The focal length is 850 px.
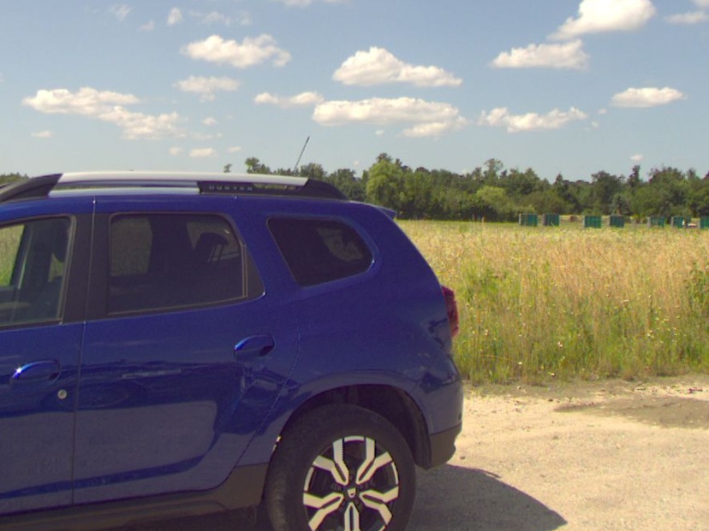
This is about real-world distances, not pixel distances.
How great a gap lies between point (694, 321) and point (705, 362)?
1.22 meters

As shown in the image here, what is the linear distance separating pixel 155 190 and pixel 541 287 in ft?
21.0

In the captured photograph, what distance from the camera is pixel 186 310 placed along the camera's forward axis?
186 inches

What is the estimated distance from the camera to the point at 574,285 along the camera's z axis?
10501 millimetres

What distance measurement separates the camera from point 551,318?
9476 mm

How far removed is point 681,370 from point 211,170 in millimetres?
6757

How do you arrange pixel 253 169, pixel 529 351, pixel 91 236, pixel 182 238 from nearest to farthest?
pixel 91 236 → pixel 253 169 → pixel 182 238 → pixel 529 351

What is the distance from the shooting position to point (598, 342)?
9339 millimetres

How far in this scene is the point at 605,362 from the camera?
9.07 m

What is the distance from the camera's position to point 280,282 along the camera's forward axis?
3.67m

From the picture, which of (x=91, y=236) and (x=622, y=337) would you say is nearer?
(x=91, y=236)

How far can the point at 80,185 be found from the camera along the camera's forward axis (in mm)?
3703

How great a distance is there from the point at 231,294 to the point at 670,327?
7.53m

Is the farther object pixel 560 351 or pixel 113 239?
pixel 560 351

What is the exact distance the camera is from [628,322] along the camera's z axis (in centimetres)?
1010

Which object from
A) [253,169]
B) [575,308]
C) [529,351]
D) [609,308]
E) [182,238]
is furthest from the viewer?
[609,308]

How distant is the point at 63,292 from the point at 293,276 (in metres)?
1.02

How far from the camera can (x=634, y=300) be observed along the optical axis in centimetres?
1008

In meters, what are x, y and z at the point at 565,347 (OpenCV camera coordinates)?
(2.07, 0.78, 9.10)

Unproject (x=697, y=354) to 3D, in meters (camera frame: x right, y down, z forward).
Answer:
(3.60, 0.89, 9.89)

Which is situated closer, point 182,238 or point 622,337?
point 182,238

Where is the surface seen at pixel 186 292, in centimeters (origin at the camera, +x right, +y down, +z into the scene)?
(-99, 15, 486)

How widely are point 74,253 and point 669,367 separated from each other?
7474 mm
